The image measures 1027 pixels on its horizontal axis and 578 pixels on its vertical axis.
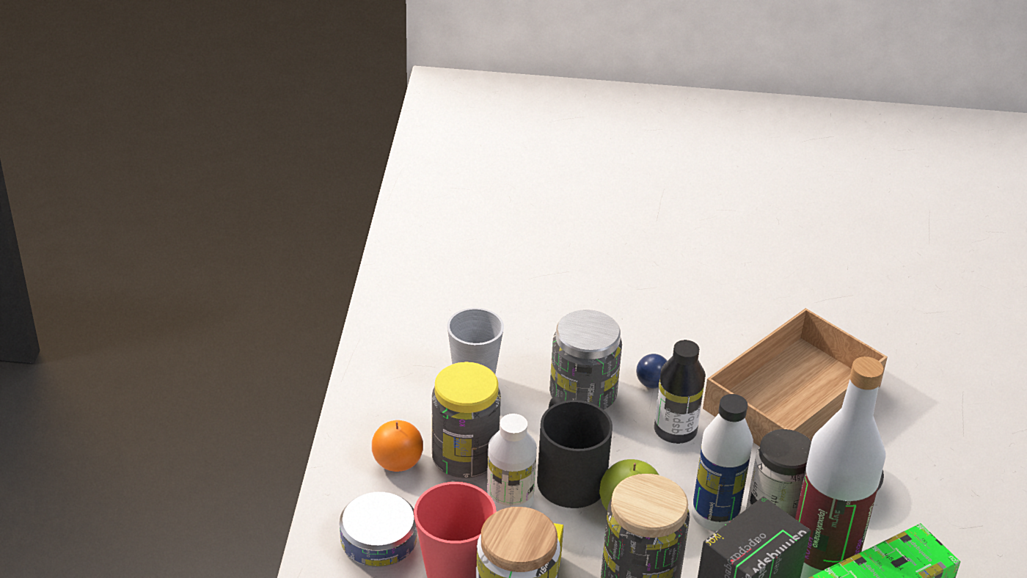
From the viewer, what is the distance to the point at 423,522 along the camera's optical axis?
171.0cm

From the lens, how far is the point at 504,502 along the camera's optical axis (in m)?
1.798

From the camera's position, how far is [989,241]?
7.327ft

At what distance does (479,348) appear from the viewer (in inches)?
74.47

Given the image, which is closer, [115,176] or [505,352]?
[505,352]

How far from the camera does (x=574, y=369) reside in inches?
74.42

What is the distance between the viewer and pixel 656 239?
2212 mm

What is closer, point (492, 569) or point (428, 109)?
point (492, 569)

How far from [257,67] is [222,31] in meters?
0.190

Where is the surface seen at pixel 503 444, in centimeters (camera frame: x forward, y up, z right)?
(175.7, -17.1, -1.1)

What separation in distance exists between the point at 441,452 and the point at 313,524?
0.545 feet

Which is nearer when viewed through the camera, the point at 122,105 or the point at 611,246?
the point at 611,246

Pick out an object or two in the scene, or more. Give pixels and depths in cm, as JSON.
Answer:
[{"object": "can", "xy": [378, 529], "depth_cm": 174.0}, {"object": "bottle", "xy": [511, 464], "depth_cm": 175.8}]

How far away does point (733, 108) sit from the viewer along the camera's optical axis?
2.473 metres

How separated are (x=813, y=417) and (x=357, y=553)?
0.559 m

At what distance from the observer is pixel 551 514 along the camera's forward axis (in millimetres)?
1812

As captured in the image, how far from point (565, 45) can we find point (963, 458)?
944 mm

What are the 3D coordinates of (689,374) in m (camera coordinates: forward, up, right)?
(1.846, -0.099, 0.203)
